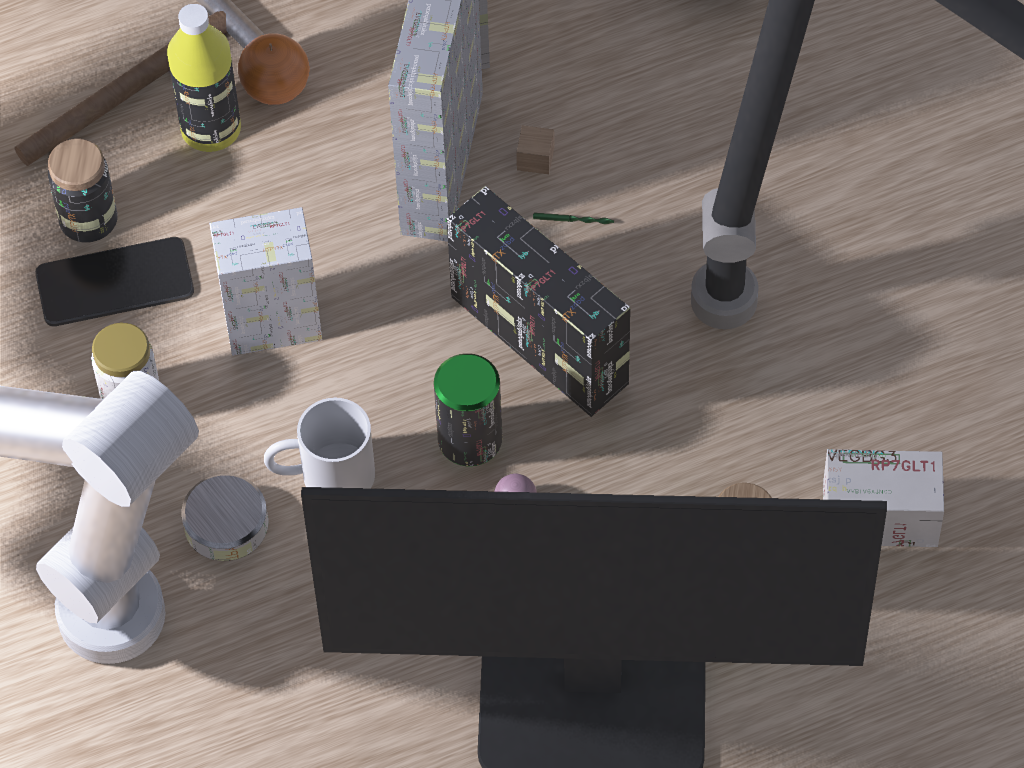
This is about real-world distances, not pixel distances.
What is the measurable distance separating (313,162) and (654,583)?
2.552ft

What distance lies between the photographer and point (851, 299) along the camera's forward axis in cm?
374.7

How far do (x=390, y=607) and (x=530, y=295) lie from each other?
40.5 cm

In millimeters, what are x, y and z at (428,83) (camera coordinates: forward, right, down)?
(3557, -83, -297)

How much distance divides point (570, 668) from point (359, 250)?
566mm

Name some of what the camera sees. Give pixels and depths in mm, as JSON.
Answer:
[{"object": "monitor", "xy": [593, 604], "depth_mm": 3327}, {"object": "mug", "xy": [330, 446], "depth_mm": 3665}]

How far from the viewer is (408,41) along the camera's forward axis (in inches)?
141.06

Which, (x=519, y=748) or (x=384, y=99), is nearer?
(x=519, y=748)

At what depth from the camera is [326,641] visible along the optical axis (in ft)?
11.209

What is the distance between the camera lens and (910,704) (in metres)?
3.513

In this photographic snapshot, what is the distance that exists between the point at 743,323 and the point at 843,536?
0.573 meters

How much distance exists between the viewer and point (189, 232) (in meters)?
3.802

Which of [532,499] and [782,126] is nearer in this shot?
[532,499]

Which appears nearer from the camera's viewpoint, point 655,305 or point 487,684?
point 487,684

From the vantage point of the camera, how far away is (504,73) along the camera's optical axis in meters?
3.898

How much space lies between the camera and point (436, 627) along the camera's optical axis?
11.091ft

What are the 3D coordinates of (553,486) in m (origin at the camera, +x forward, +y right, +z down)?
(3.642, 0.042, 0.104)

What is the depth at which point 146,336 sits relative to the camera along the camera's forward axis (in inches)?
142.11
